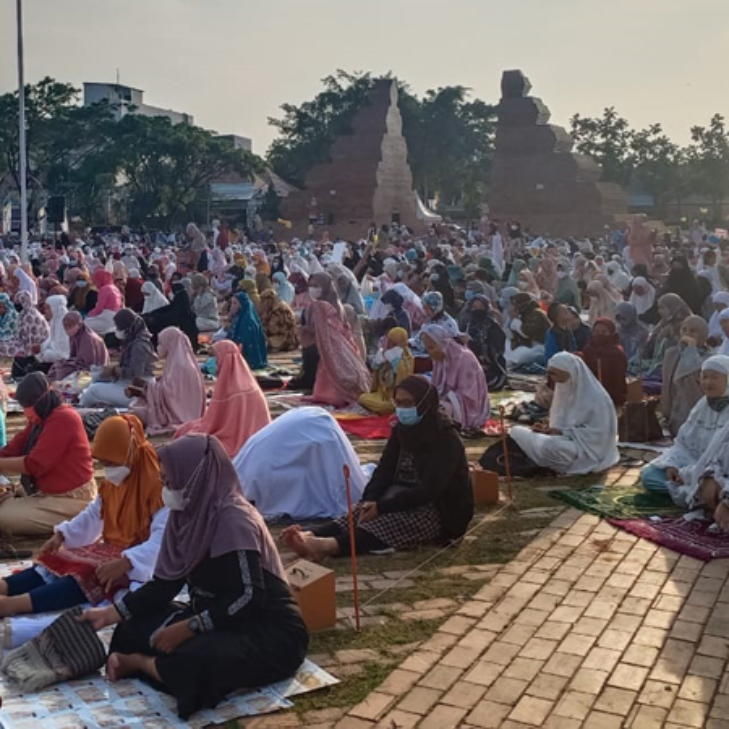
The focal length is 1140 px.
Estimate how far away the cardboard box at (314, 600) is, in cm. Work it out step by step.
Edges: (301, 559), (328, 628)
Physical span ≈ 30.7 cm
Apparent span = √((328 − 301)² + (628 − 559)²) = 74 px
Distance from the camera = focal length × physical span ÷ apparent span = 1140 × 30.7 ÷ 74 = 472.9 cm
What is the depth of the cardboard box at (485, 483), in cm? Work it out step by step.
Edges: (481, 466), (481, 506)
Physical span ≈ 23.5 cm
Apparent span = 506 − 466 = 40 px
Distance from the camera = focal length × physical span ÷ apparent span = 1140 × 23.5 ÷ 40 = 669.8 cm
